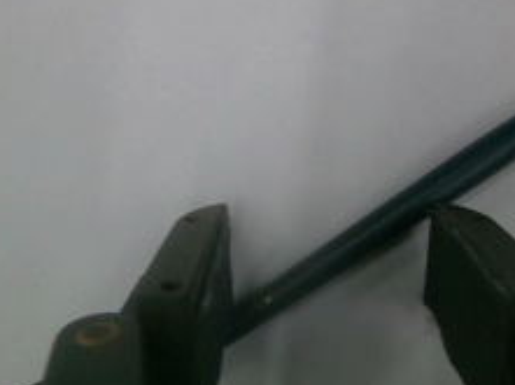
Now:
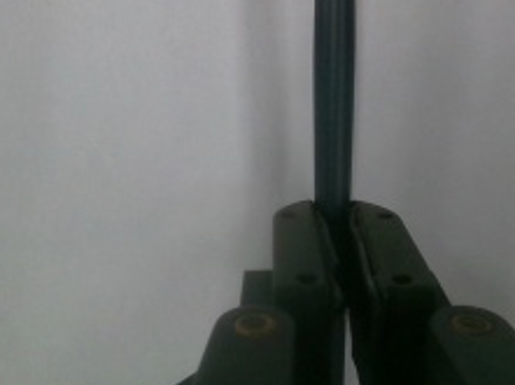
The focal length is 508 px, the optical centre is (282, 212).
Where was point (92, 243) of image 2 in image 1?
hidden
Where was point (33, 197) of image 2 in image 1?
hidden
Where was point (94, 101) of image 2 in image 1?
[213, 190]
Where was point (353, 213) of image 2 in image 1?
on the gripper
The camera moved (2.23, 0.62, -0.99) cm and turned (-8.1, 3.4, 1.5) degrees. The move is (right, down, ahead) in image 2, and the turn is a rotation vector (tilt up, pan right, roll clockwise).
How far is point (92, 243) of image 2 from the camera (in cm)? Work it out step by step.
Same point in image 1: hidden, so can't triangulate
Depth by eye ≈ 12.2 cm
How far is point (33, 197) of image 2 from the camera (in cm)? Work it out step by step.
Same point in image 1: hidden, so can't triangulate
Depth by eye ≈ 12.1 cm
